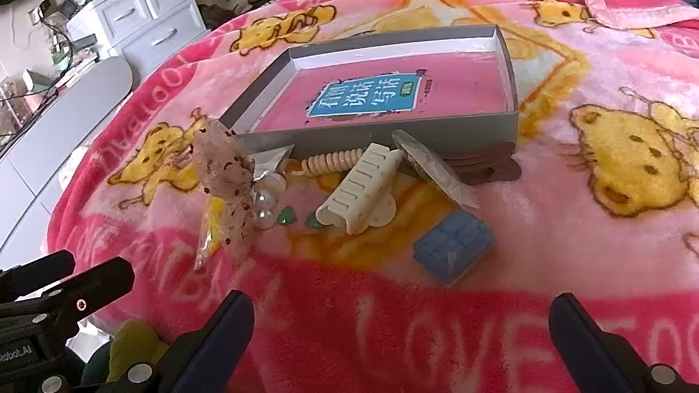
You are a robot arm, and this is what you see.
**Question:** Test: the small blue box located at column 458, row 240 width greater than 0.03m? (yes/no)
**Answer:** yes

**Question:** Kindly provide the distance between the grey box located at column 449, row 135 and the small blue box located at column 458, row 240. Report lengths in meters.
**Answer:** 0.111m

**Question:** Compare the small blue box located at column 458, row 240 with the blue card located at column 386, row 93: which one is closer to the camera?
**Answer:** the small blue box

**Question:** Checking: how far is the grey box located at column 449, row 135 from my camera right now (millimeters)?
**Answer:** 295mm

